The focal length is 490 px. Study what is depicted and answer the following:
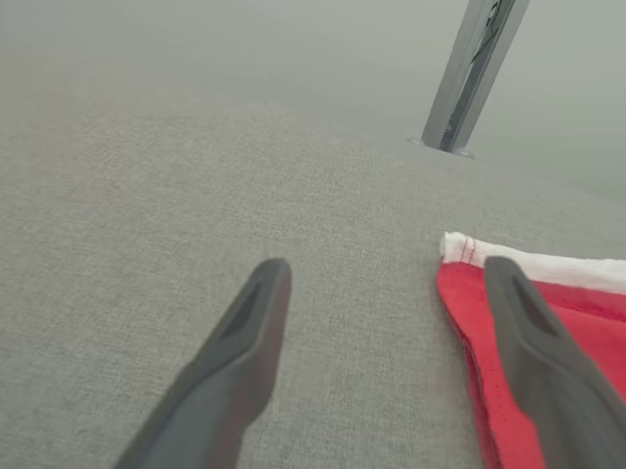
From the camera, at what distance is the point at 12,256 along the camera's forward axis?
0.773ft

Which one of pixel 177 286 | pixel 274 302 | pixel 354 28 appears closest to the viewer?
pixel 274 302

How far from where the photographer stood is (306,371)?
209 millimetres

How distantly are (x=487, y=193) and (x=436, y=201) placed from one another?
5.1 centimetres

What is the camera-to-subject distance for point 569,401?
66 millimetres

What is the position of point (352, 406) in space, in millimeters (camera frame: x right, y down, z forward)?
(16, 68, 200)

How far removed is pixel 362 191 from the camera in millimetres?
323

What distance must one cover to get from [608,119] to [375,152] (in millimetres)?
438

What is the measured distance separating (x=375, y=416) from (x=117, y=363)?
0.100 meters

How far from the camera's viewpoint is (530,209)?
34.7 cm

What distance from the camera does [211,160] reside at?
32.5 cm

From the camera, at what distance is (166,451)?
7.0 centimetres

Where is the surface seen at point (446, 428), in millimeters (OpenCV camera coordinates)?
(54, 78, 197)

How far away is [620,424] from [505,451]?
14.1 cm

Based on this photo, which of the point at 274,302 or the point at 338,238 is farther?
the point at 338,238

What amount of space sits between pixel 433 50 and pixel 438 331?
47.8 centimetres

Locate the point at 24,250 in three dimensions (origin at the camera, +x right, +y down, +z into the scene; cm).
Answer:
(-12.7, 0.6, 23.9)

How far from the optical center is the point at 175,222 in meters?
0.269

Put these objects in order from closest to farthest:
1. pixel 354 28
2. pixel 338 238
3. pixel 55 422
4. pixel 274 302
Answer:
pixel 274 302, pixel 55 422, pixel 338 238, pixel 354 28

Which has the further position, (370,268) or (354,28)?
(354,28)

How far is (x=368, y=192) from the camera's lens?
0.324 metres

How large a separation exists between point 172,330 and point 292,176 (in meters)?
0.139

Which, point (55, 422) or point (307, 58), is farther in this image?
point (307, 58)
